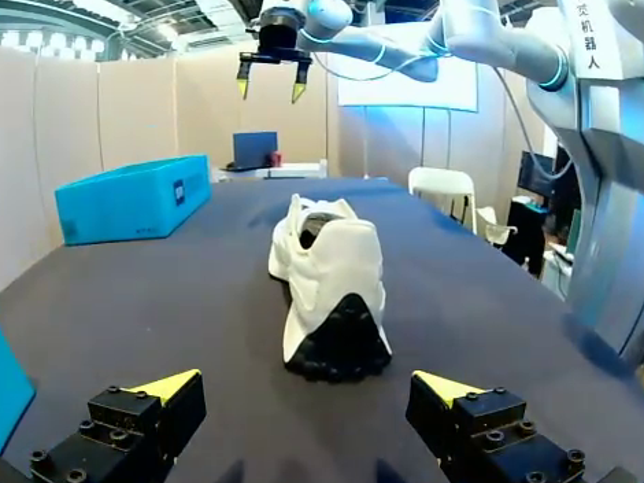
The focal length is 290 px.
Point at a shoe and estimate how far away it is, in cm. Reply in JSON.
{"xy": [325, 253], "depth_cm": 19.2}
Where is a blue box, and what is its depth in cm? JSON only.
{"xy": [141, 201], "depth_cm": 49.5}
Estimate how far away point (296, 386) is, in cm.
21.6
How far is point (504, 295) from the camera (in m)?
0.33
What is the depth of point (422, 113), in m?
1.96
